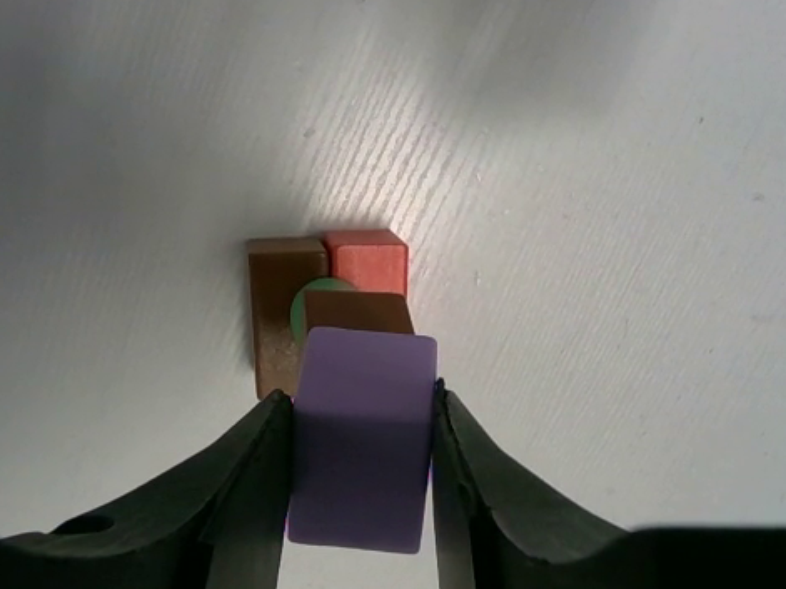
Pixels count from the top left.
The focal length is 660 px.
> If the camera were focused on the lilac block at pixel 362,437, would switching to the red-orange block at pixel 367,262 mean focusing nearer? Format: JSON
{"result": "no"}
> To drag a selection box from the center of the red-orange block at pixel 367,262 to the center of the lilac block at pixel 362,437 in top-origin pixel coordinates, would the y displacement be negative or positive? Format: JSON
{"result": "positive"}
